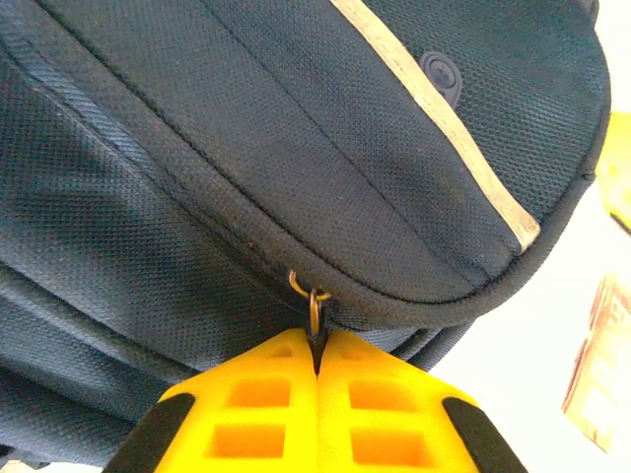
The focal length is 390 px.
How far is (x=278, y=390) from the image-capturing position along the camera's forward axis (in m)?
0.07

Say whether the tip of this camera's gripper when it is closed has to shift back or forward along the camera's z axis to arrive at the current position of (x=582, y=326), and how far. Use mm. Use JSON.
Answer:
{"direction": "forward", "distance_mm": 270}

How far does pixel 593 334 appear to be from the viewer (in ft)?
1.21

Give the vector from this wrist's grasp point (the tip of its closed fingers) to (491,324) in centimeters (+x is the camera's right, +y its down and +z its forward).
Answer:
(14.1, 4.2, 21.1)

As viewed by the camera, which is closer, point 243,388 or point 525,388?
point 243,388

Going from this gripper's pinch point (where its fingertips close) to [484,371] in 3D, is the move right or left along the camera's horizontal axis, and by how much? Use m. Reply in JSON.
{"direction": "right", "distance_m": 0.131}

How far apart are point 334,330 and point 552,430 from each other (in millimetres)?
345

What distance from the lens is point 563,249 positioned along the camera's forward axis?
1.191ft

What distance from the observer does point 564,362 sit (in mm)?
347

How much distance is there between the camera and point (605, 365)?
0.38 m

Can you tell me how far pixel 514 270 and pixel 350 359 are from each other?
5.2 centimetres

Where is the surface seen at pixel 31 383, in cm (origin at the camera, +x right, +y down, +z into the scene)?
(-6.1, 3.2, 8.3)

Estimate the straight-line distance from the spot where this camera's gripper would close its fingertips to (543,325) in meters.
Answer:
0.32

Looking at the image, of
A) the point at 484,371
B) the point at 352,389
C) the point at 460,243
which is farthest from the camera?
the point at 484,371

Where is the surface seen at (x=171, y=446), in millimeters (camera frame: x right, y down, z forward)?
(-19, 29, 52)

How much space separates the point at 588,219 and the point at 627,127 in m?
0.30

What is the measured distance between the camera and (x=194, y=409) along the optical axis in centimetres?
6.1

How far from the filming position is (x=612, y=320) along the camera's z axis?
1.272 ft

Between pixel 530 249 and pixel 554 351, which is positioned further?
pixel 554 351

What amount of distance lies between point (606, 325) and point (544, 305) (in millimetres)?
100

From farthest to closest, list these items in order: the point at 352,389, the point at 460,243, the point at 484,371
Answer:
the point at 484,371 → the point at 460,243 → the point at 352,389

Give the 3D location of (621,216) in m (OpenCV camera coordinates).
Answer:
(0.118, -0.007, 0.147)

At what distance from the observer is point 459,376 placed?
28.4cm

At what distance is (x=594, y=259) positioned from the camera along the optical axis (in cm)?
38.6

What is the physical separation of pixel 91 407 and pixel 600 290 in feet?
1.49

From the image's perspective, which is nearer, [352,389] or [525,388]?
[352,389]
